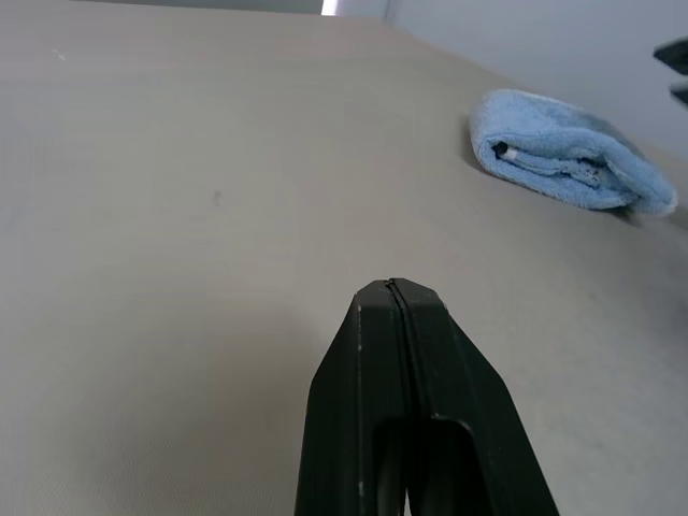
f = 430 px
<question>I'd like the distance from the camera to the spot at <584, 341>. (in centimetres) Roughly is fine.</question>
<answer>22</answer>
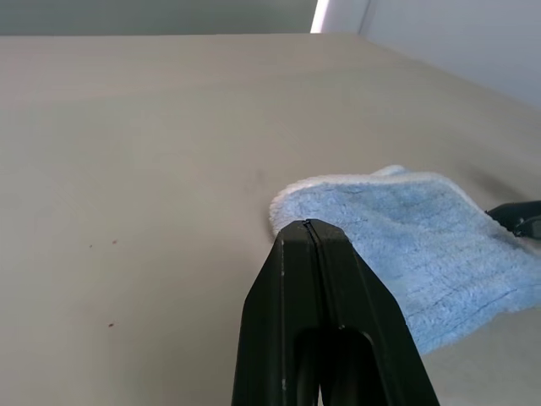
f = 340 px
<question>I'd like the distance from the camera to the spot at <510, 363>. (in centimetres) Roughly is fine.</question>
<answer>18</answer>
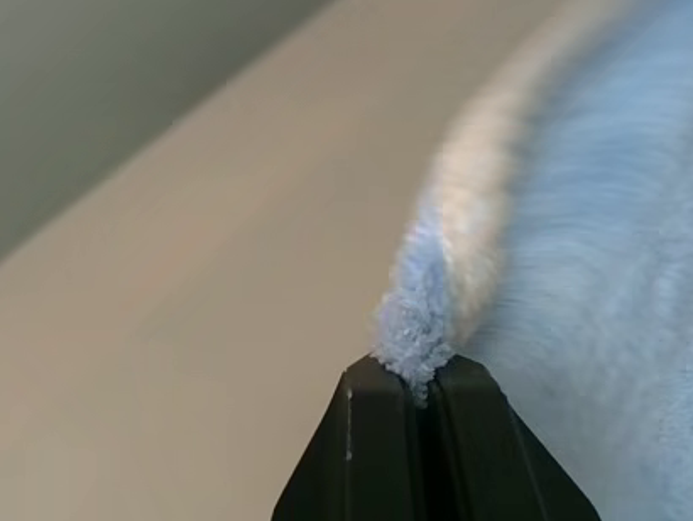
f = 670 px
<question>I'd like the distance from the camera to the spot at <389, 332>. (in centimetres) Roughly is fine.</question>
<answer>9</answer>
